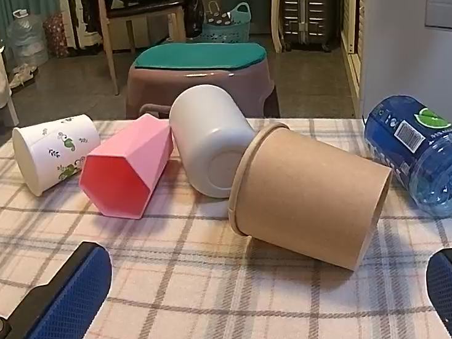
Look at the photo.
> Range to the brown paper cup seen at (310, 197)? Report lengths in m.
0.226 metres.
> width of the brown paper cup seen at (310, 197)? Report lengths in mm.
91 millimetres.
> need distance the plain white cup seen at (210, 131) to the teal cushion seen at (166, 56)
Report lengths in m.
0.622 metres.
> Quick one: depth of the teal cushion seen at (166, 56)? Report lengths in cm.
86.2 centimetres.
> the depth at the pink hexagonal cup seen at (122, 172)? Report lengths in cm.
28.5 centimetres.
